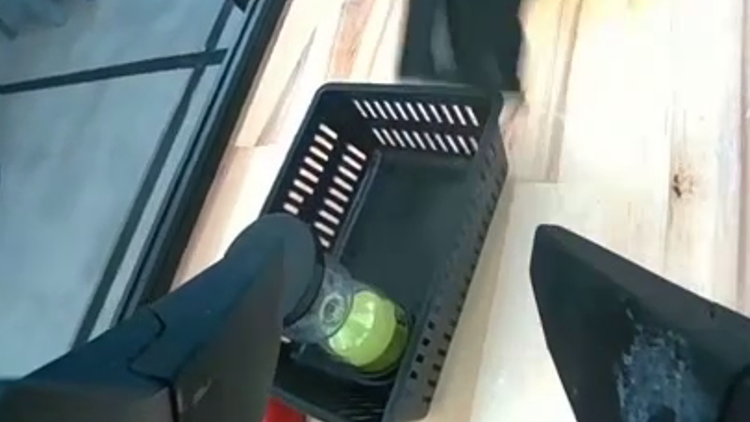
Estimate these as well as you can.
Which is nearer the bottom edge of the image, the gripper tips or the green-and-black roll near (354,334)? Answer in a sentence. The green-and-black roll near (354,334) is closer to the bottom edge than the gripper tips.
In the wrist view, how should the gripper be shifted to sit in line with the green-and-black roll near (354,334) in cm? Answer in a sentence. Lining up the fingers on the green-and-black roll near (354,334) means moving them 1.4 cm left and 11.1 cm down.
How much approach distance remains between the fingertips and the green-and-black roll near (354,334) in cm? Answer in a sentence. The green-and-black roll near (354,334) lies ahead of the gripper tips, along the gripper axis, by 12.3 cm.
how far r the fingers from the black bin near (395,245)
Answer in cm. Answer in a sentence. Measured at the fingertips, my distance to the black bin near (395,245) is 21.2 cm.
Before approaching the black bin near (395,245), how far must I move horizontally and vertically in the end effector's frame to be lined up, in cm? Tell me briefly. Shift 0.7 cm right and 10.2 cm down.
